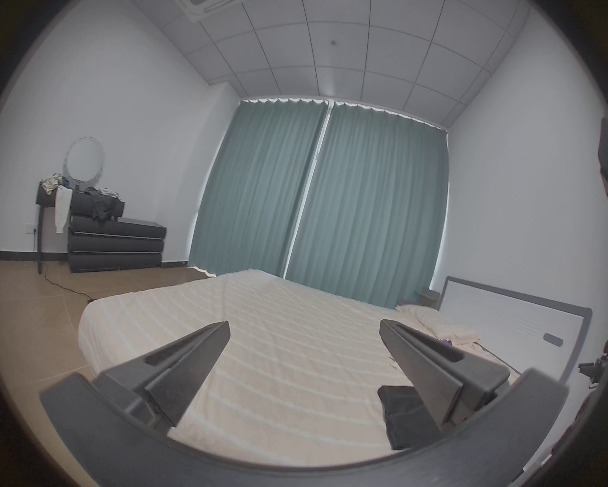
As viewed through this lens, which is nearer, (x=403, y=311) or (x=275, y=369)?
(x=275, y=369)

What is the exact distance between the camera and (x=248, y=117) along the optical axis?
214.9 cm

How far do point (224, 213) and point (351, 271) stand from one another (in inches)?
72.54

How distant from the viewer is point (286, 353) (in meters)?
0.539

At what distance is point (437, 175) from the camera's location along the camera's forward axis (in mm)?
1672

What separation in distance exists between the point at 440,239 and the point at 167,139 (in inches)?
150.22

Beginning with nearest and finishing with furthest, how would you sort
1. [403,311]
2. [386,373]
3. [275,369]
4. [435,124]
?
[275,369], [386,373], [403,311], [435,124]

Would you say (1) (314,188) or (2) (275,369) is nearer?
(2) (275,369)

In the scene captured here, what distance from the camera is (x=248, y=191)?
2.090 metres

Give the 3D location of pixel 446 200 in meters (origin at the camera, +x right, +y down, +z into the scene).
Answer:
(1.838, -0.555, 1.646)

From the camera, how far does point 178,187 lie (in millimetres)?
1771

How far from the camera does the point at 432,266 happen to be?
1680mm

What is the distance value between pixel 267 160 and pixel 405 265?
2209 millimetres

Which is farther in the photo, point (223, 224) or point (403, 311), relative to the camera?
point (223, 224)

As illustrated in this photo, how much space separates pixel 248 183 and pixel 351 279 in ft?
5.988

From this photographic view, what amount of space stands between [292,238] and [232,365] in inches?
64.05

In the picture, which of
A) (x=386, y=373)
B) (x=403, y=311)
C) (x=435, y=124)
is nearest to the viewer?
(x=386, y=373)

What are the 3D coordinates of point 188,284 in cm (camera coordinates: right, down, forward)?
(-65.3, 23.2, 79.9)

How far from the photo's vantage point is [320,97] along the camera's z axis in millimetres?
1903

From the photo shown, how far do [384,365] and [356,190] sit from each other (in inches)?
69.51

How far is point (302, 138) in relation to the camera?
1.982 meters

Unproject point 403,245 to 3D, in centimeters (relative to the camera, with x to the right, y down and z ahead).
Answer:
(118.5, 1.5, 175.5)

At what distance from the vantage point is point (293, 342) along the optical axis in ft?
2.055
